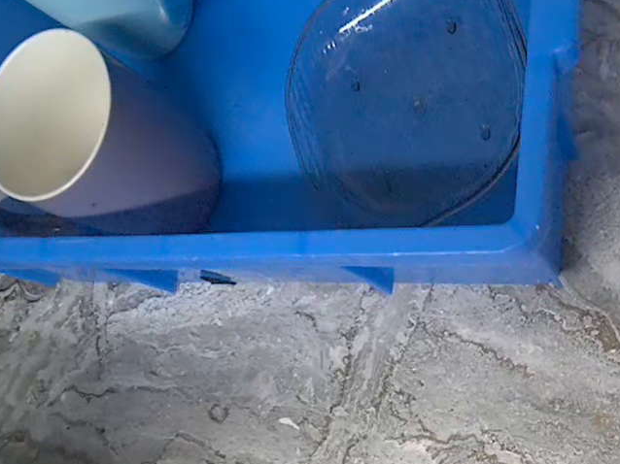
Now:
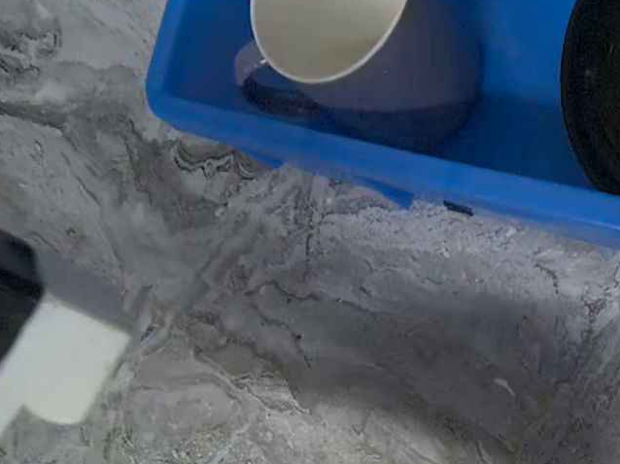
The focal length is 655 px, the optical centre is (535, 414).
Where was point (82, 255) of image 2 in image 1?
out of view
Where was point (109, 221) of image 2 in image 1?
out of view
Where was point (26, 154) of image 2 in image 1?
out of view
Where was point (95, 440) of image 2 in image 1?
out of view
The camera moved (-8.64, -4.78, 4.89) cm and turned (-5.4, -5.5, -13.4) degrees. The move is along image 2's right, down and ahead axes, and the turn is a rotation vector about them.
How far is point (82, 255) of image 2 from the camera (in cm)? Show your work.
Same point in image 1: out of view, so can't triangulate
Depth ≈ 46.7 cm
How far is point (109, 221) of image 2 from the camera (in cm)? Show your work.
Same point in image 1: out of view, so can't triangulate
Depth ≈ 46.0 cm
